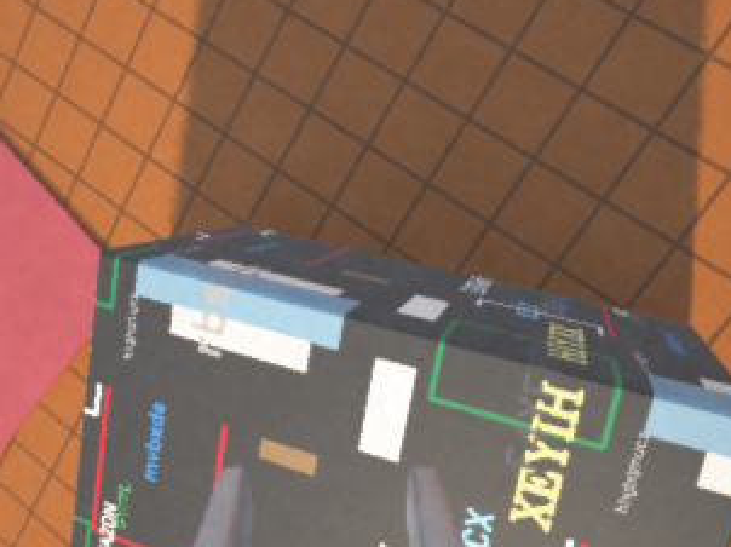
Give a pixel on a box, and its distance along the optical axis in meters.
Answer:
[330,424], 0.128 meters

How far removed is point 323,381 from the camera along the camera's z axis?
0.13 metres

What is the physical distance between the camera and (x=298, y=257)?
0.17 metres

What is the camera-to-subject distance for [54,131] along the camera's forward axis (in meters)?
0.22

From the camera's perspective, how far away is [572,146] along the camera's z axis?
0.569 feet
